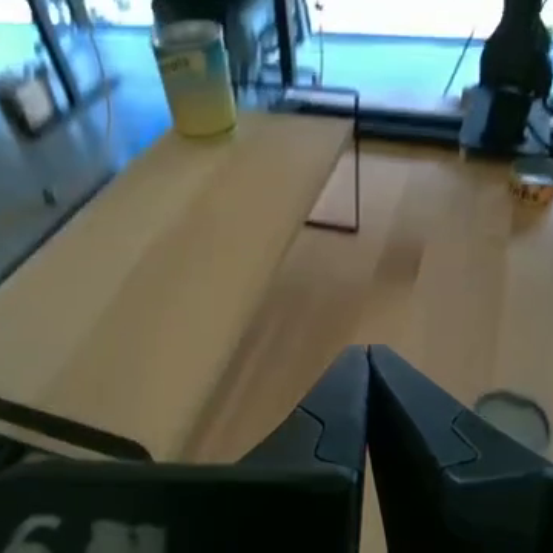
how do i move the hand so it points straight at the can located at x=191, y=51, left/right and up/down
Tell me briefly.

The offset is 12.5 centimeters left and 9.9 centimeters up.

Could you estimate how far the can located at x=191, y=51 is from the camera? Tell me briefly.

44.8 centimeters.

